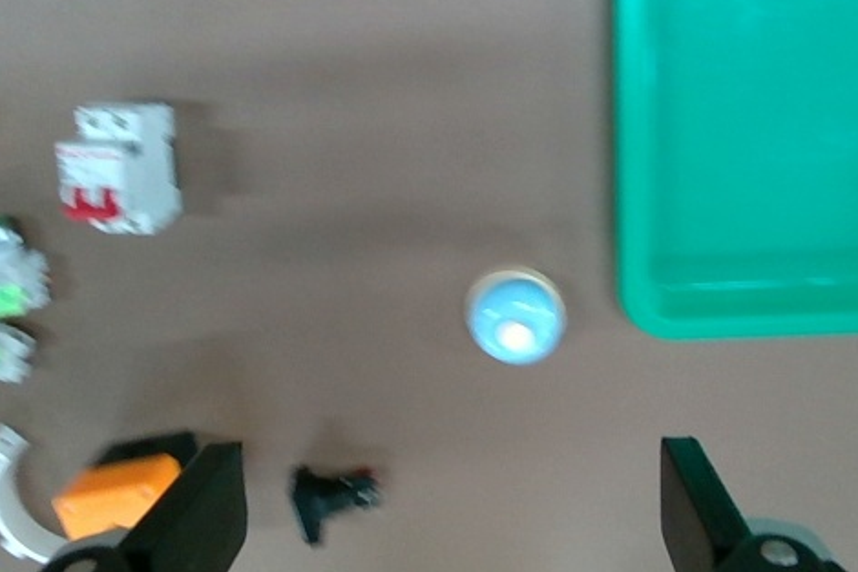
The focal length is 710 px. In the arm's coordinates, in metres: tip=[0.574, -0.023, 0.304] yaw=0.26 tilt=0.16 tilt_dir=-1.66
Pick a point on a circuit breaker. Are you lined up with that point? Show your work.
Circuit breaker: at (119, 187)
Spot straight below the gripper: (504, 158)
Error right in the image ≈ -0.225 m
Error up in the image ≈ -0.003 m
Image right, in the arm's axes = (cos(yaw), sin(yaw)) = (cos(0.26), sin(0.26)) = (0.966, 0.257)
Image up, in the arm's axes = (-sin(yaw), cos(yaw)) = (-0.257, 0.966)
Move = error right · image right + error up · image up = -0.225 · (0.966, 0.257) + (-0.003) · (-0.257, 0.966) = (-0.217, -0.061) m
Target = tip + move = (0.574, -0.023) + (-0.217, -0.061) = (0.357, -0.084) m
Length of the move = √((-0.217)² + (-0.061)²) = 0.225 m
Lined up (within 0.02 m)? 0.225 ≥ 0.02, so no
